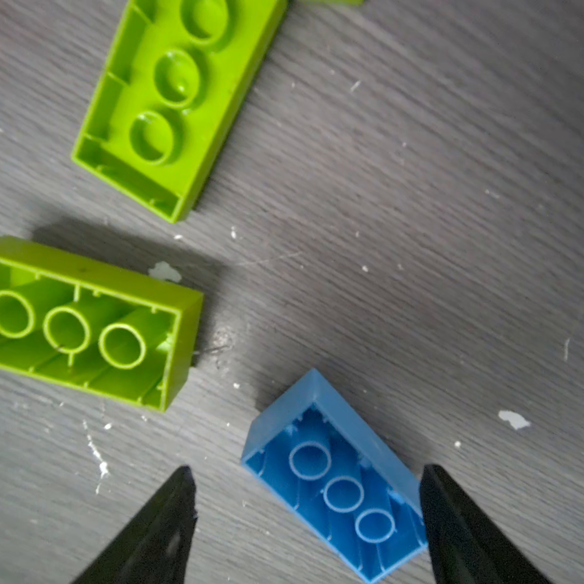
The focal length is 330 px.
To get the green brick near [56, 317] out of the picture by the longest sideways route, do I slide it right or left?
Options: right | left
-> right
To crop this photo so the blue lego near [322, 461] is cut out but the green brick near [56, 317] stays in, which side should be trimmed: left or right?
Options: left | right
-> right
